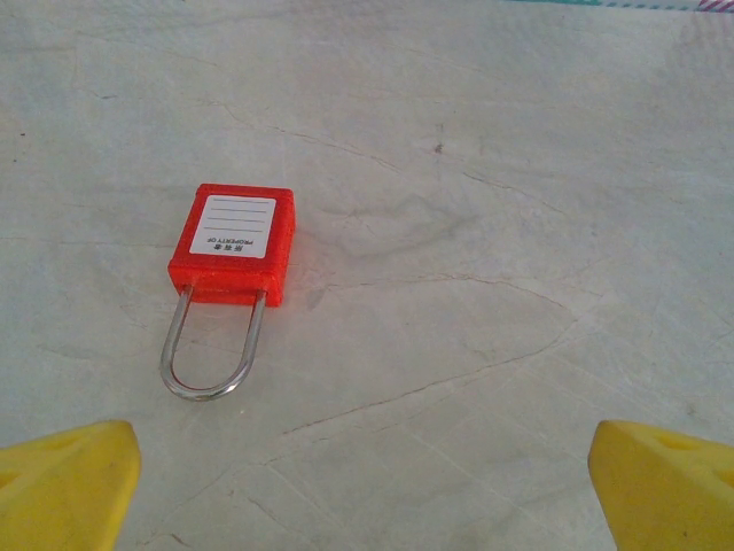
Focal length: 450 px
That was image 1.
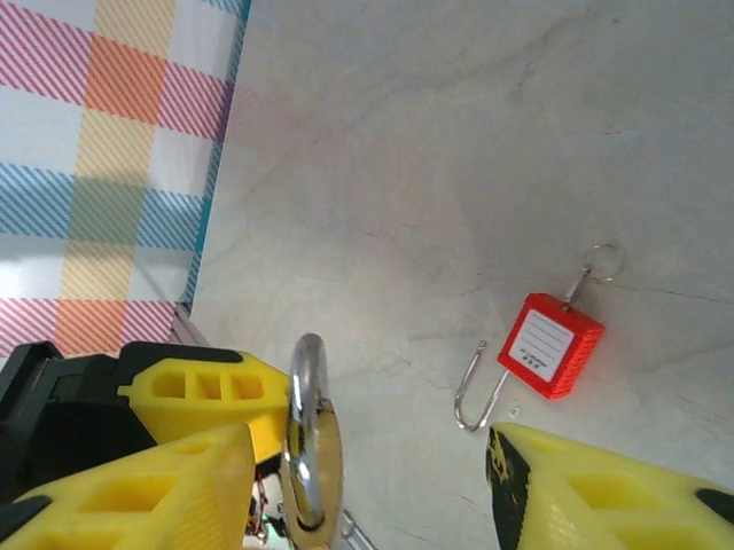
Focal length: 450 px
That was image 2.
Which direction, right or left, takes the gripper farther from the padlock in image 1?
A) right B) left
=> A
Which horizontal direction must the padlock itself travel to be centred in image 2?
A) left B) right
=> A
